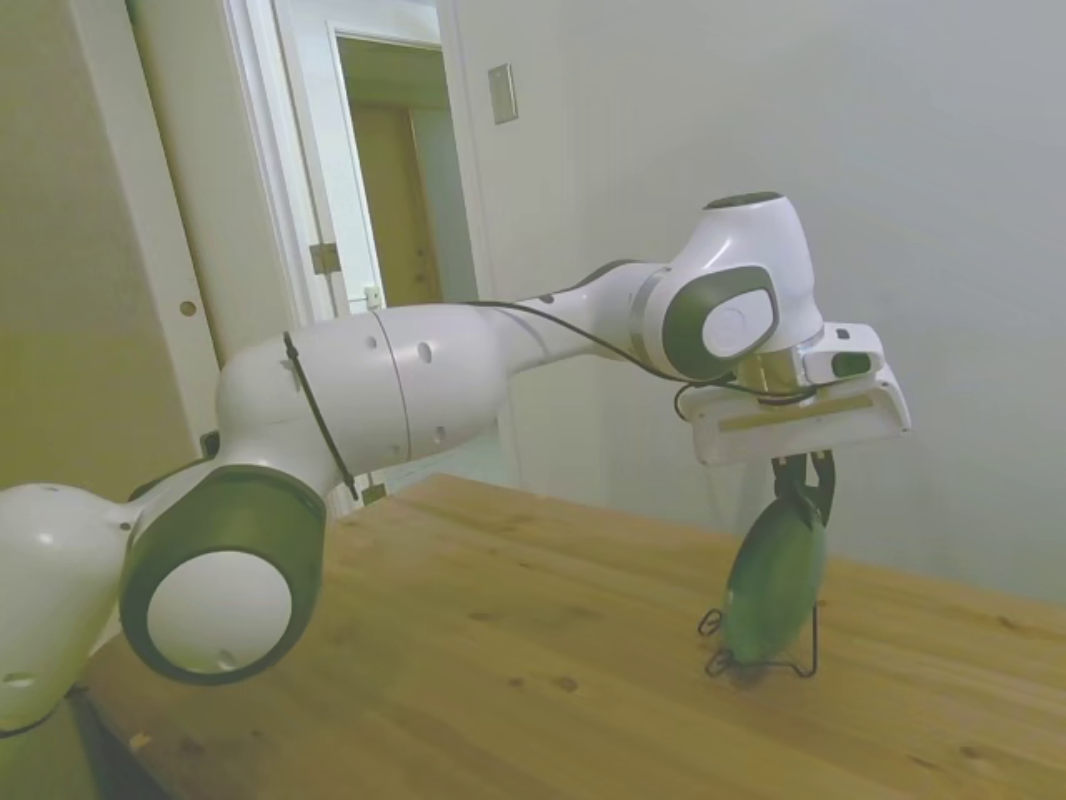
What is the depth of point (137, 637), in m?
0.336
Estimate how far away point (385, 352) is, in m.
0.418
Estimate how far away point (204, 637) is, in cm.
33.7
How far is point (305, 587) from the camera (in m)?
0.369
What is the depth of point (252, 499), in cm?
36.5
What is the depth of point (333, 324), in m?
0.431
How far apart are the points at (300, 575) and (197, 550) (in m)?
0.055
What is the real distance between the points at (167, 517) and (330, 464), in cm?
9.5
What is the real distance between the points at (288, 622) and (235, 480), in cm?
8.5
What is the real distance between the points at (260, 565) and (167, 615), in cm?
4.9
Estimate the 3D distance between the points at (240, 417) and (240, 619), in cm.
11.9
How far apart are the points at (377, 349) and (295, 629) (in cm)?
17.2
